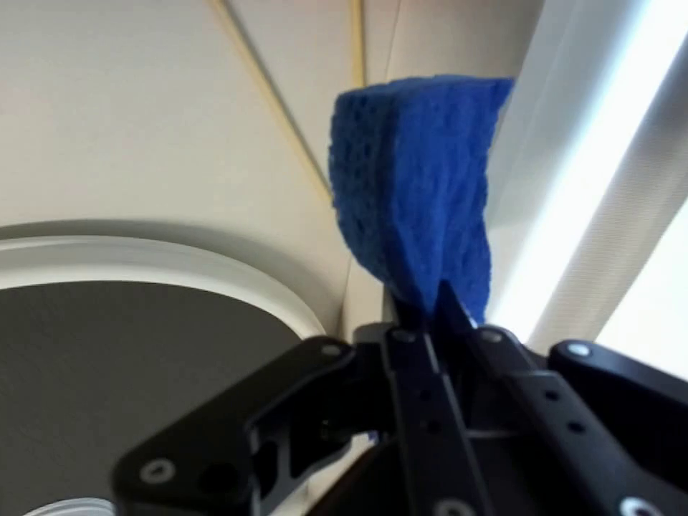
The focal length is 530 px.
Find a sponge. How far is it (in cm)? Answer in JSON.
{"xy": [424, 179], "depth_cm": 14.2}
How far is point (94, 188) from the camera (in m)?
0.291
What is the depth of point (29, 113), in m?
0.254
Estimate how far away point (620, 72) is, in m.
0.244
